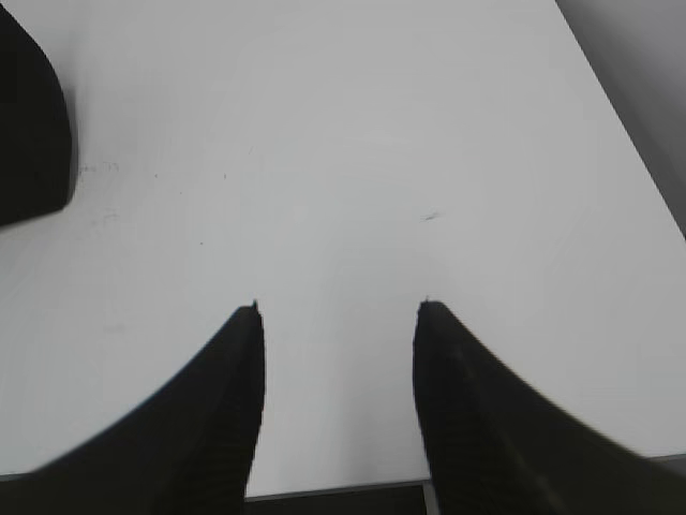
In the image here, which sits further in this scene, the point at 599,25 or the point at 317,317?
the point at 599,25

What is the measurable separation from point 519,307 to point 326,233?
0.429ft

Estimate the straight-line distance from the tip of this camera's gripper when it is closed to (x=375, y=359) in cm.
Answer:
19.2

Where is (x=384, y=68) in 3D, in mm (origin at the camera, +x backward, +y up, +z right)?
(-435, 140, 32)

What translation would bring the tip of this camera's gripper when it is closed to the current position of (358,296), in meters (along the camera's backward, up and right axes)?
(-0.207, -0.011, 0.009)

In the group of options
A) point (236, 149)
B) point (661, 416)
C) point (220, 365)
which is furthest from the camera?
point (236, 149)

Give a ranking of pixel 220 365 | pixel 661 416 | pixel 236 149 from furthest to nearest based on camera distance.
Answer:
pixel 236 149
pixel 661 416
pixel 220 365

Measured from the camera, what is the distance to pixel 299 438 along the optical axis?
287 mm

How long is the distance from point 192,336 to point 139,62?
27.1 centimetres

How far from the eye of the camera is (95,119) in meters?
0.435

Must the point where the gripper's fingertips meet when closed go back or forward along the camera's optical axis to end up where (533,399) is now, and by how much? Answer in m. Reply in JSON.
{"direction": "back", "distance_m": 0.040}

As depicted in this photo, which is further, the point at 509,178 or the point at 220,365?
the point at 509,178

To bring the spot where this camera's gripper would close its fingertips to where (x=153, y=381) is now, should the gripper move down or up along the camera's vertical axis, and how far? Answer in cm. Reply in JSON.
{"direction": "down", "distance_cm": 6.0}

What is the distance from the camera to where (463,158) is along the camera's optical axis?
1.239ft

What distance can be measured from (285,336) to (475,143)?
0.195 metres

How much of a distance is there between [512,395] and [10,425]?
1.077ft

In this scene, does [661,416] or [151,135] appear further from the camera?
[151,135]

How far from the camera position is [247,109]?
422 millimetres

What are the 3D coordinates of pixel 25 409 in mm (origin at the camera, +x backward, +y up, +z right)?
(-313, -101, -189)

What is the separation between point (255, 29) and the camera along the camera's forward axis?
1.562 feet

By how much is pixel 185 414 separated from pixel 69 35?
525 millimetres

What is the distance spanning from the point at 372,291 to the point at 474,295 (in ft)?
0.204

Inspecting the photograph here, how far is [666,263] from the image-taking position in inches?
12.73

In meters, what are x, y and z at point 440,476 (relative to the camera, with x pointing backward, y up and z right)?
(-0.102, -0.046, 0.018)

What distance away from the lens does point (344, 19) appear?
18.59 inches

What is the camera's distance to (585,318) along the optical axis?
1.006 feet

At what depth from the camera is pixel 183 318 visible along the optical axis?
33.4cm
